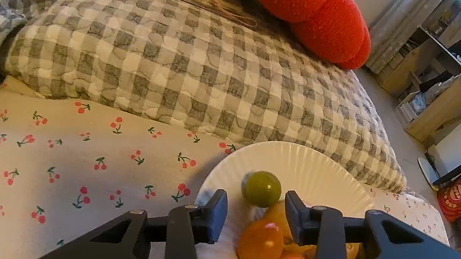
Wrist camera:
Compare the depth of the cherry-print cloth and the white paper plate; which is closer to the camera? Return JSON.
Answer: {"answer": "cherry-print cloth"}
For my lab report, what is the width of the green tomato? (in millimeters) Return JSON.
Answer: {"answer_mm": 31}
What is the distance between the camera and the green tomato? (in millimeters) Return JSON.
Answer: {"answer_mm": 194}
